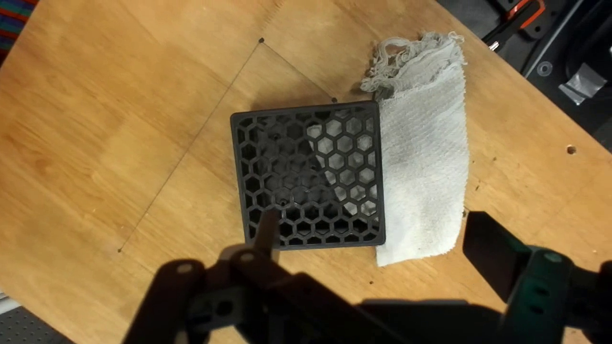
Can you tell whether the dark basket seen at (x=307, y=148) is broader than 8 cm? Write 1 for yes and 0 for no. 1
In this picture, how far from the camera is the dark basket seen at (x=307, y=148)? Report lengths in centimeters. Its depth is about 32.8 cm.
